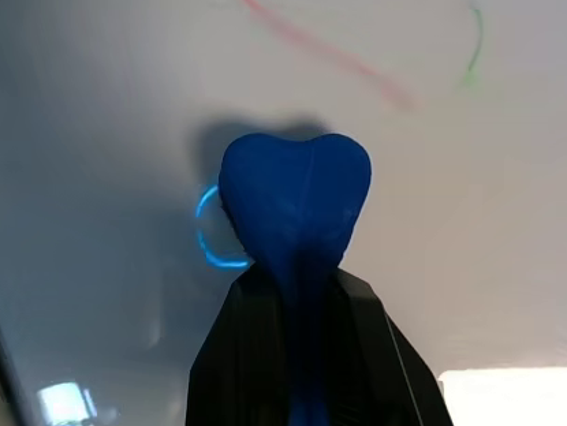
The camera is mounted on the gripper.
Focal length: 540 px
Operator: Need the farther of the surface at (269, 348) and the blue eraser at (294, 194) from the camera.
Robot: The blue eraser at (294, 194)
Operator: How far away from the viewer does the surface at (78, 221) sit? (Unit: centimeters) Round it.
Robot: ~16 cm
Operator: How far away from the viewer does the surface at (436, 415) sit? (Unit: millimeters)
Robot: ~85 mm
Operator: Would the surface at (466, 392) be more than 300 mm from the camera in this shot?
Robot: No
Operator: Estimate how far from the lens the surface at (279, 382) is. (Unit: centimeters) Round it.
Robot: ~9 cm
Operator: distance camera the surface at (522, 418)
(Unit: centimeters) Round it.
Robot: ~19 cm
